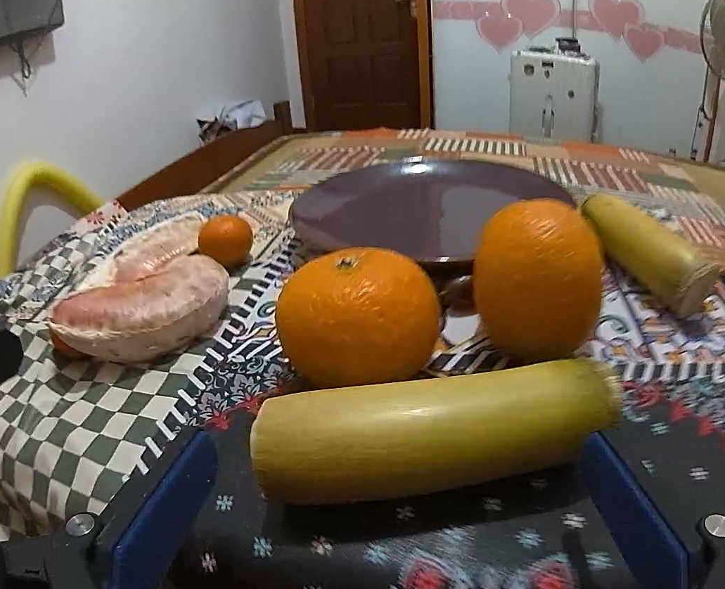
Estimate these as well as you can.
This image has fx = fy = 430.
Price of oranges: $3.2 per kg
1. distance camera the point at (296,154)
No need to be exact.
122 centimeters
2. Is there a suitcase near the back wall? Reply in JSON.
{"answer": "yes"}
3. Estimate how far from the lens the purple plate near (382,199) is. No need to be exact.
33 centimeters
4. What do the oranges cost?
$3.2 per kg
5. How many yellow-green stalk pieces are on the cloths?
There are two yellow-green stalk pieces.
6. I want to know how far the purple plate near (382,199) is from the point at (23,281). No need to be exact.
37 centimeters
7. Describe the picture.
Between two blue gripper pads, fruit, yellow-green stalk pieces and a dark round plate sit on patterned cloths, with a door and a heart-decorated wall behind.
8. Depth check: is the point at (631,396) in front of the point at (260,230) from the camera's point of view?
yep
